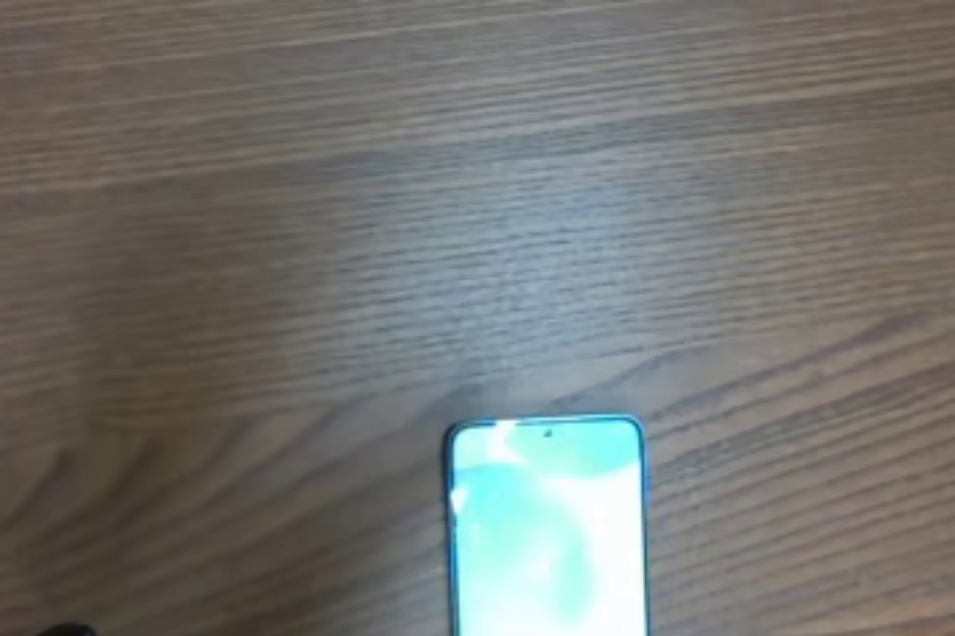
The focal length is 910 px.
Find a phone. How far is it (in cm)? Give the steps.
Position in the image: (544, 472)
Endpoints: (455, 629), (648, 622)
Size in the image = √((648 − 455)² + (629 − 622)²) = 193 px
Physical size ≈ 7.4 cm
Distance = focal length × physical size ÷ size in the image = 910 × 7.4 ÷ 193 = 34.9 cm
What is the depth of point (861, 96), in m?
0.376
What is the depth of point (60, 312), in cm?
31.9
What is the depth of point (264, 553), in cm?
33.2
